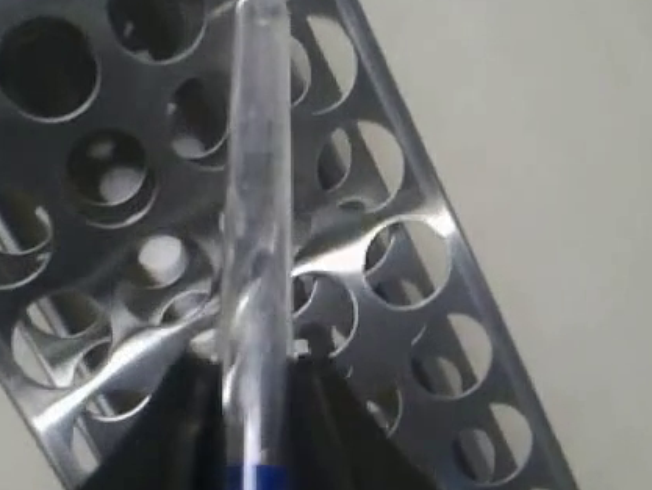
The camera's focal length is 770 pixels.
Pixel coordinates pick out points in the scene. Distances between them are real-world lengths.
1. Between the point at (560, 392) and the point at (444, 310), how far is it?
139 millimeters
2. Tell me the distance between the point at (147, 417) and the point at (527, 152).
226 millimeters
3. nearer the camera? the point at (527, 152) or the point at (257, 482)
the point at (257, 482)
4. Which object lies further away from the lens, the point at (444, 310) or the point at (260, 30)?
the point at (444, 310)
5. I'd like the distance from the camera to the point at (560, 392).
311 millimeters
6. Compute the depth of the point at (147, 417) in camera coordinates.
95 millimeters
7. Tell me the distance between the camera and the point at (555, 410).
312 millimeters
